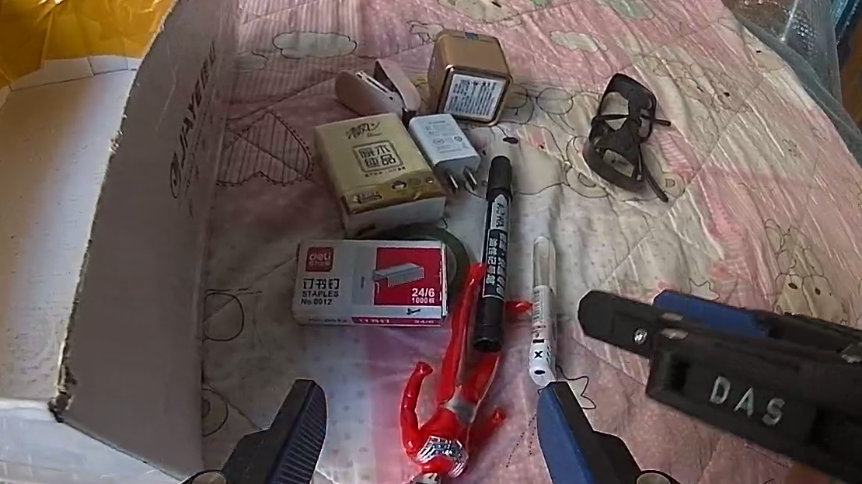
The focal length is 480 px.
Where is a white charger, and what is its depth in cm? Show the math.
Position in the image: (437, 134)
Edge pixels: (426, 115), (472, 189)
Size in the image = sqrt((472 - 426)**2 + (189 - 115)**2) = 87 px
Real size ~ 5.5 cm
Depth = focal length * real size / size in the image = 480 * 5.5 / 87 = 30.3 cm
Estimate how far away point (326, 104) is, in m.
0.311
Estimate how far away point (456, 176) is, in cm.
28.8
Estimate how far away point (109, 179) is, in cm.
10.0
